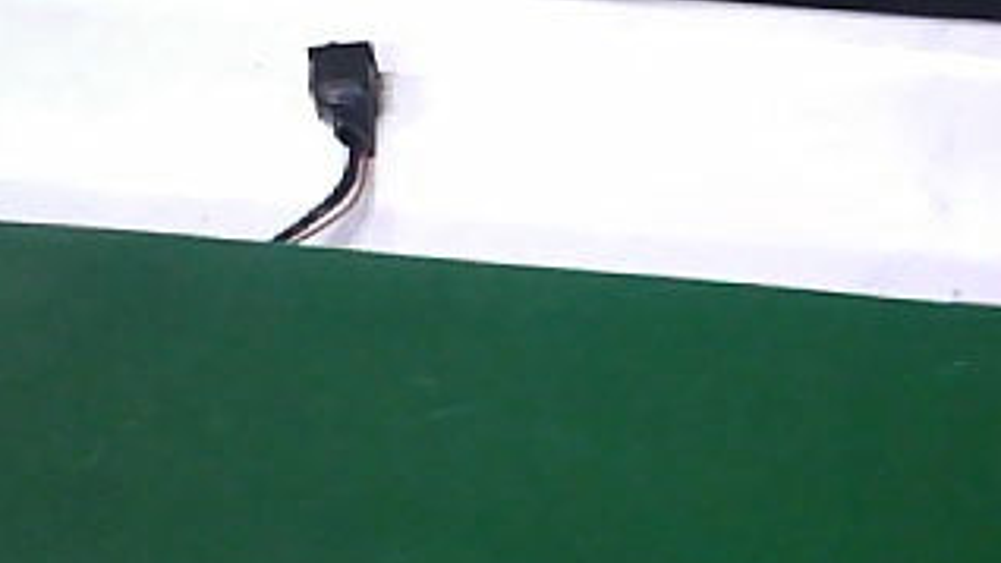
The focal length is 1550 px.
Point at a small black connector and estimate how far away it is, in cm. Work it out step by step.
Position in the image: (344, 80)
Edge pixels: (344, 45), (344, 143)
Size in the image = 143 - 45 = 98 px
Physical size ≈ 3.2 cm
Distance from the camera = focal length * physical size / size in the image = 1550 * 3.2 / 98 = 50.6 cm
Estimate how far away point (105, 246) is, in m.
0.38
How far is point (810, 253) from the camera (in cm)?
46.5
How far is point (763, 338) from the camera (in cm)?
36.2
